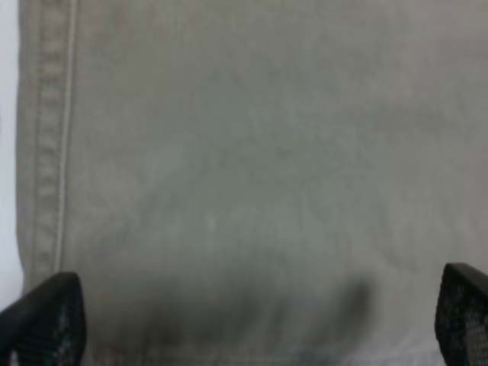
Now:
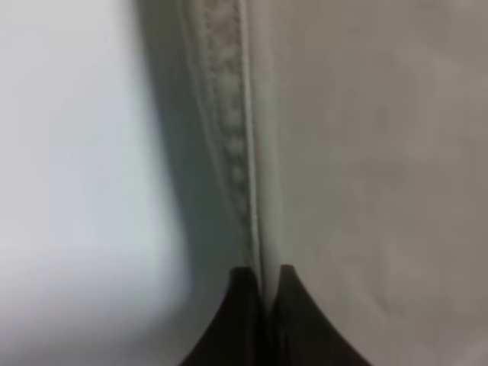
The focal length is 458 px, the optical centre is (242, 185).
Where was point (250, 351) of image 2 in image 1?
on the gripper
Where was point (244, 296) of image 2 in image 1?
on the gripper
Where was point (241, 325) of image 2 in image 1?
on the gripper
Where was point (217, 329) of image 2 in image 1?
on the gripper
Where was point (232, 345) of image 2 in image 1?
on the gripper
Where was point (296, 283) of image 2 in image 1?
on the gripper
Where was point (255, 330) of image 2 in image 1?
on the gripper
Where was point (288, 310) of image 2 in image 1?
on the gripper
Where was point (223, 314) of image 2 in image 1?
on the gripper
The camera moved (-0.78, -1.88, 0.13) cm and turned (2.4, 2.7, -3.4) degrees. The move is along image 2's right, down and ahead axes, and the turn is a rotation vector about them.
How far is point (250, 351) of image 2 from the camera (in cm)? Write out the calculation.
In image 1: it moves with the camera, so can't triangulate
Depth by eye ≈ 8.0 cm
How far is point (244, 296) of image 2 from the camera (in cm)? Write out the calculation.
In image 1: it moves with the camera, so can't triangulate
Depth by eye ≈ 9.9 cm
